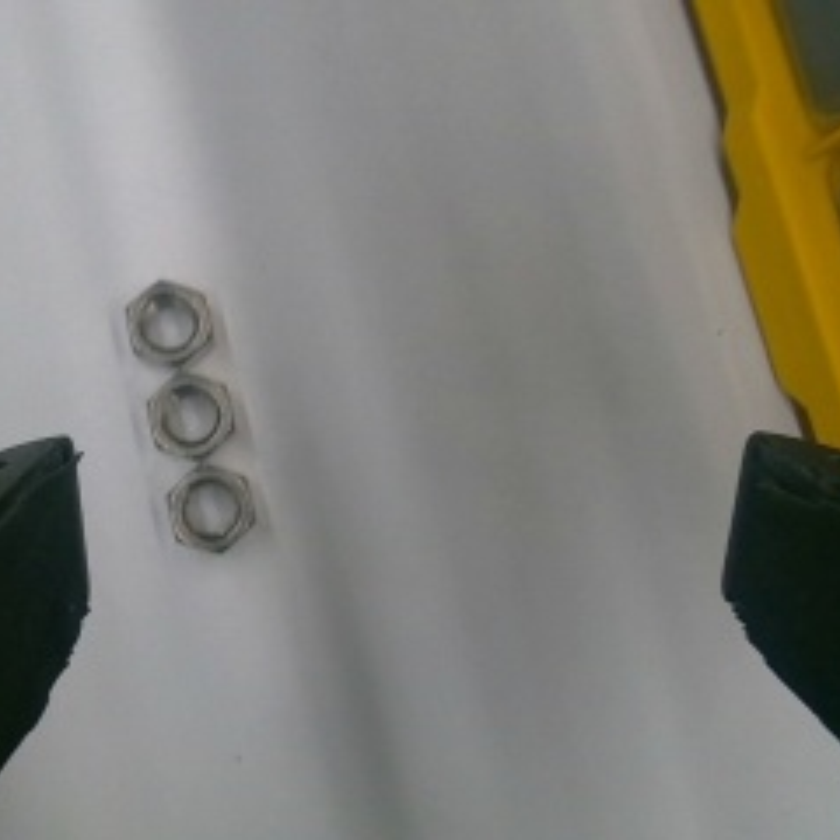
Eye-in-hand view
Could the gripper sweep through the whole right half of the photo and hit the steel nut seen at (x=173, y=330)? no
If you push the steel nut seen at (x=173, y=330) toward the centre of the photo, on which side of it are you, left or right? left
